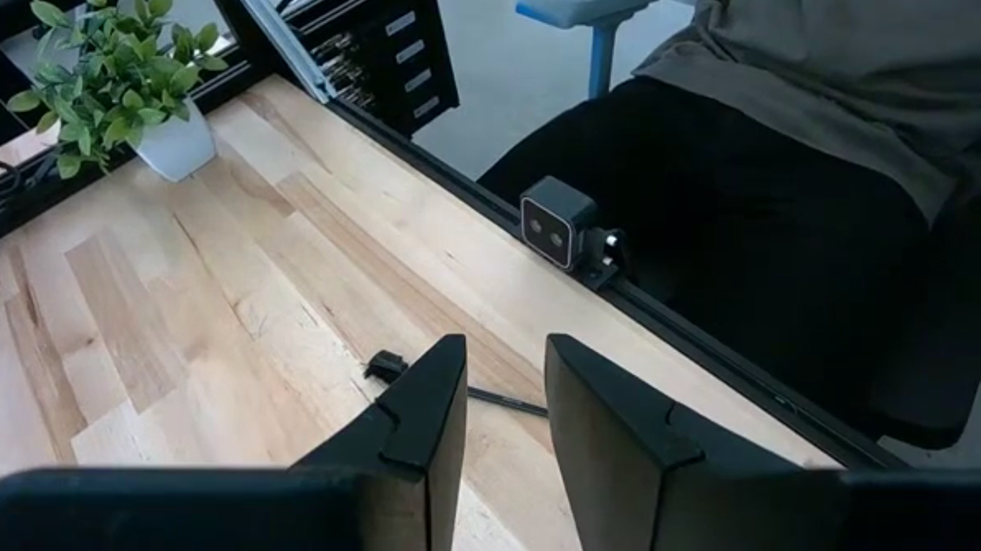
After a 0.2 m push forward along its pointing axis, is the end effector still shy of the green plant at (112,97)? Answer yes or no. Yes.
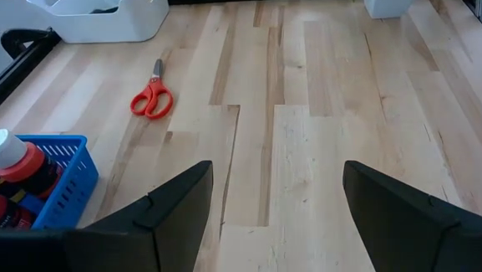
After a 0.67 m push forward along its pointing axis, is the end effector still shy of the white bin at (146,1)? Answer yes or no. No.
